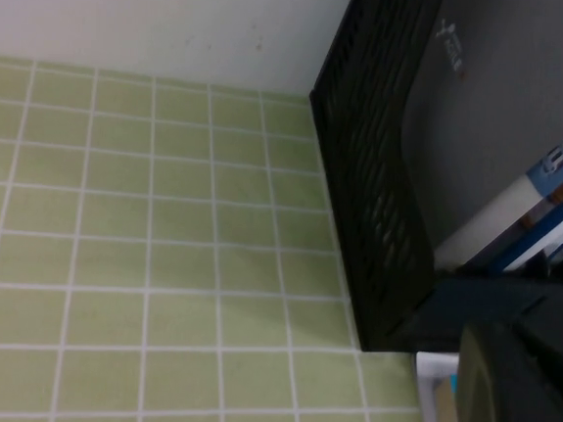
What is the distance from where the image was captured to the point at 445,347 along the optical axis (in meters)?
0.44

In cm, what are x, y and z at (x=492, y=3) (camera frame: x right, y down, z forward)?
(11.4, -11.3, 32.6)

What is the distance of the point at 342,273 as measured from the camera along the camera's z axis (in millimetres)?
473

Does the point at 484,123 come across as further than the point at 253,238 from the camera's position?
No

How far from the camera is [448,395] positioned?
1.369 feet

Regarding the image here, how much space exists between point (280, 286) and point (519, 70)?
0.23 m

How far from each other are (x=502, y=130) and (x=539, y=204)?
2.63 inches

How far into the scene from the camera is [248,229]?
0.47 metres

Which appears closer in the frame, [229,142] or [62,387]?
[62,387]

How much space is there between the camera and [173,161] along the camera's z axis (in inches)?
19.56

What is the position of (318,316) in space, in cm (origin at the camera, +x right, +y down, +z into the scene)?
(2.8, 7.9, 44.2)

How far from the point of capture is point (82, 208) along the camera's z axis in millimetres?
442

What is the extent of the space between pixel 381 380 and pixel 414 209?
0.13 m

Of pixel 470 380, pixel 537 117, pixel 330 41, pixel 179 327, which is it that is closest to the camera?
pixel 470 380

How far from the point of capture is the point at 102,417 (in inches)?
13.90

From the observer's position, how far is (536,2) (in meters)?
0.29

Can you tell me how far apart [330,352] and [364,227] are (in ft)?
0.32

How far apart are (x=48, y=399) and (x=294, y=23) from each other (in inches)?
14.33

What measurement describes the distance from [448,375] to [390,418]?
0.06 meters

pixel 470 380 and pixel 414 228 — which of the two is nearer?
pixel 470 380

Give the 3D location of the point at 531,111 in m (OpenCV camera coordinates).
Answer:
(0.121, -0.049, 0.292)

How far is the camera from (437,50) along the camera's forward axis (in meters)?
0.38

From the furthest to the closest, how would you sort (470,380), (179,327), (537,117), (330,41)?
(330,41) > (179,327) > (537,117) > (470,380)
